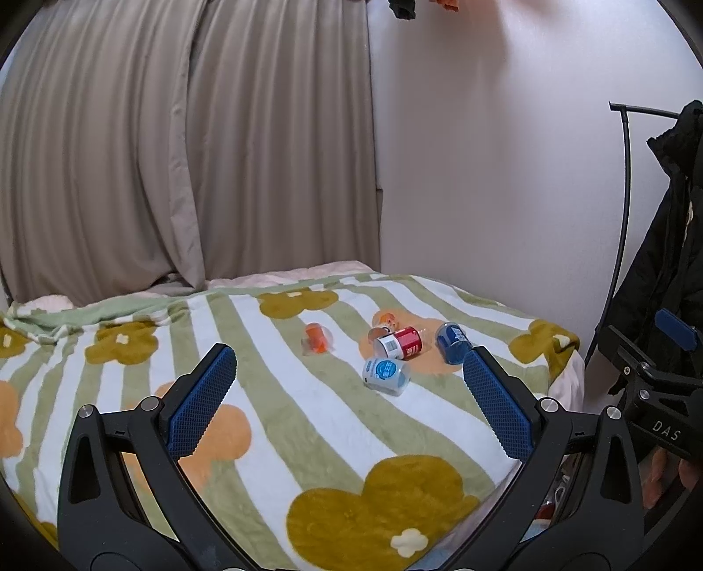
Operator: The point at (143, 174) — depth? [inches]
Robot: I'd estimate 29.1 in.
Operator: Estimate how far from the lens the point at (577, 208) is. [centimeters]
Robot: Roughly 59.2 cm from the viewpoint.
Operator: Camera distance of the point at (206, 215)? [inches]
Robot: 39.4 in or so.
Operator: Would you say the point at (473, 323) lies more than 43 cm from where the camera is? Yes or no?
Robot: Yes
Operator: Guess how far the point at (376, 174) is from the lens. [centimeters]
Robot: It's roughly 133.7 cm from the lens.
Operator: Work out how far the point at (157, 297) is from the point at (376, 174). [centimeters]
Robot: They're about 114.6 cm apart.
